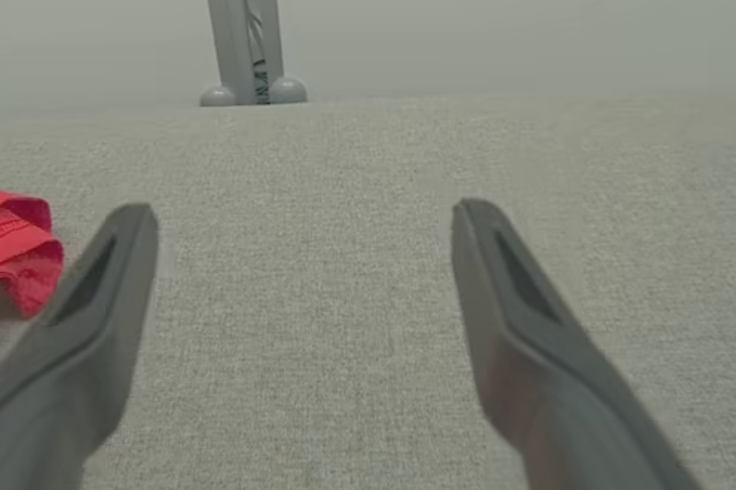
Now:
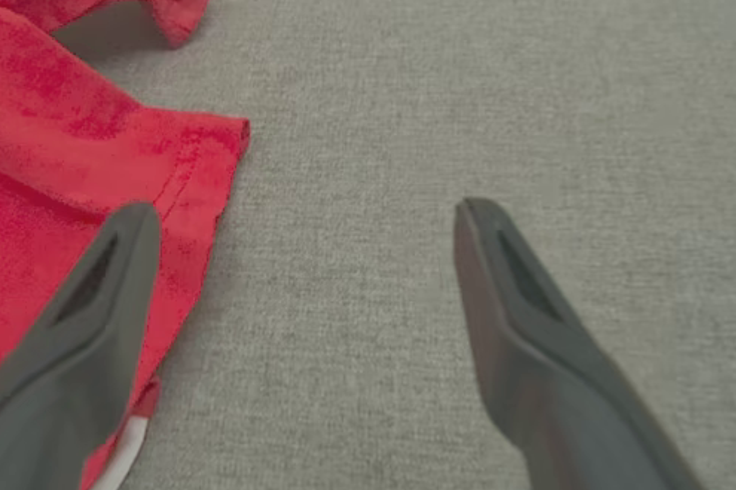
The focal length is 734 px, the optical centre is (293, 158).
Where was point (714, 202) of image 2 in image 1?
[470, 458]
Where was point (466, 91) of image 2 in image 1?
[275, 355]
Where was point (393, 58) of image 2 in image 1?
[216, 324]
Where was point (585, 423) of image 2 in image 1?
on the gripper
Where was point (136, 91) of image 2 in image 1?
out of view
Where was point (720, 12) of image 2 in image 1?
hidden
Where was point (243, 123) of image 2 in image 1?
hidden
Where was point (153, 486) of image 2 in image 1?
out of view
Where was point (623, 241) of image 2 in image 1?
out of view
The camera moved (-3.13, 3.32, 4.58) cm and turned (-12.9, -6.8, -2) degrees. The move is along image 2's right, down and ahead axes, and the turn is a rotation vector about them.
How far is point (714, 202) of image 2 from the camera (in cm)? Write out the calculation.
Match in image 1: (470, 458)
Lens distortion: small
With the camera's turn undone = (470, 458) rotated by (12.9, 6.8, 2) degrees = (543, 292)
Parallax in x = 543 − 714 = -171 px
Pixels from centre = 543 − 293 = 250 px
Depth = (focal length × move right − pixels from centre × move ahead) ÷ parallax = (734 × (-3.13) − 250 × 4.58) ÷ (-171) = (-2297.42 − 1145) ÷ (-171) = -3442.42 ÷ (-171) = 20.1 cm
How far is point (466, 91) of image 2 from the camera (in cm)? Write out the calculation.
Match in image 1: (275, 355)
Lens distortion: small
With the camera's turn undone = (275, 355) rotated by (12.9, 6.8, 2) degrees = (358, 186)
Parallax in x = 358 − 466 = -108 px
Pixels from centre = 358 − 293 = 65 px
Depth = (focal length × move right − pixels from centre × move ahead) ÷ parallax = (734 × (-3.13) − 65 × 4.58) ÷ (-108) = (-2297.42 − 297.7) ÷ (-108) = -2595.12 ÷ (-108) = 24.0 cm
